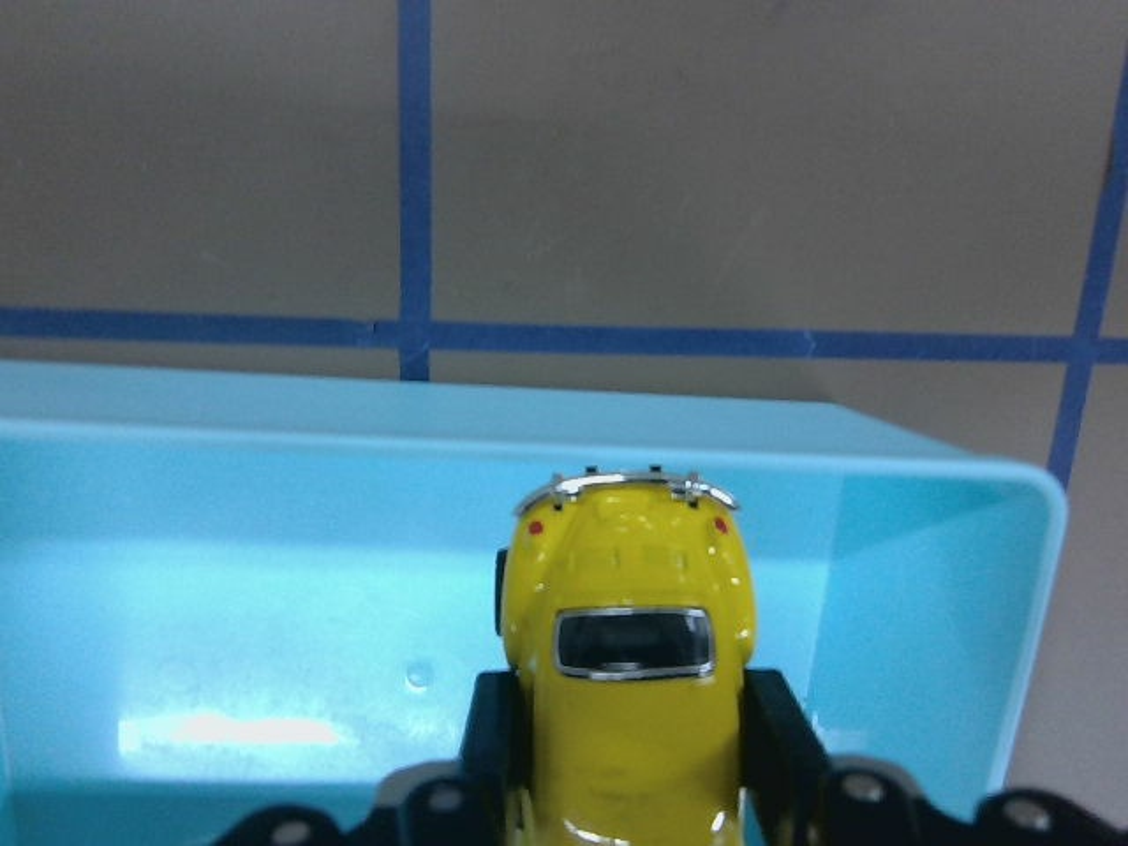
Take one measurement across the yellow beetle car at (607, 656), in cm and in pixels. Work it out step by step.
True size ≈ 4.4 cm
Edges: (506, 656), (749, 656)
Apparent size = 749 - 506 = 243 px
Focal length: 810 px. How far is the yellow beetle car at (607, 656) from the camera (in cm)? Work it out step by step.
Depth = focal length · true size / apparent size = 810 · 4.4 / 243 = 14.7 cm
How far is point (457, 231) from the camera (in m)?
0.27
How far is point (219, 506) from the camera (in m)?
0.28
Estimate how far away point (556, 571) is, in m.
0.14
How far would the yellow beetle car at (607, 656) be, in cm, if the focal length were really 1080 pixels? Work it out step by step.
Depth = focal length · true size / apparent size = 1080 · 4.4 / 243 = 19.6 cm
